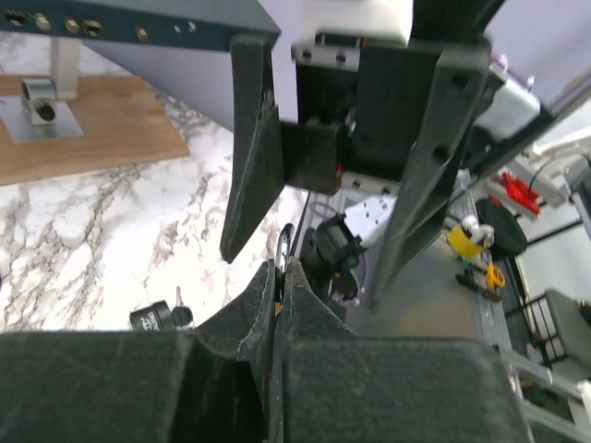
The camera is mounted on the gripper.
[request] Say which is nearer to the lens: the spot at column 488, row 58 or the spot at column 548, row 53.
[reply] the spot at column 488, row 58
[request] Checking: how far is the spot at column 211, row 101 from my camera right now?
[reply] about 818 millimeters
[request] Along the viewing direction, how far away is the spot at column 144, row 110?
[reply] about 715 millimeters
